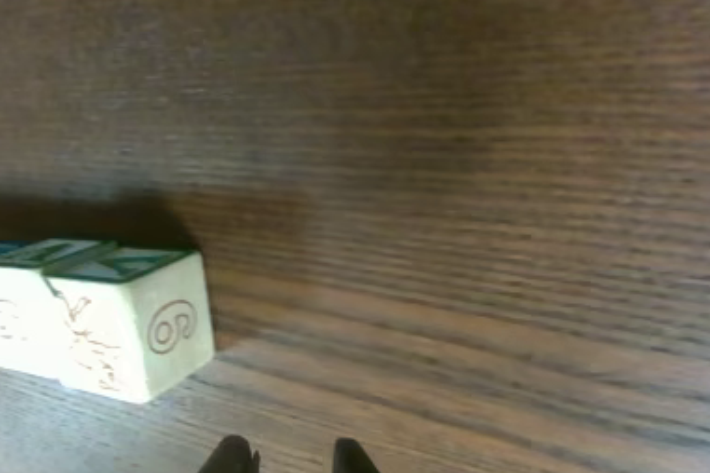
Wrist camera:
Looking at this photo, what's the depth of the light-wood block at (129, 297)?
0.14 metres.
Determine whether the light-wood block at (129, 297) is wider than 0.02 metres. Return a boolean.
True
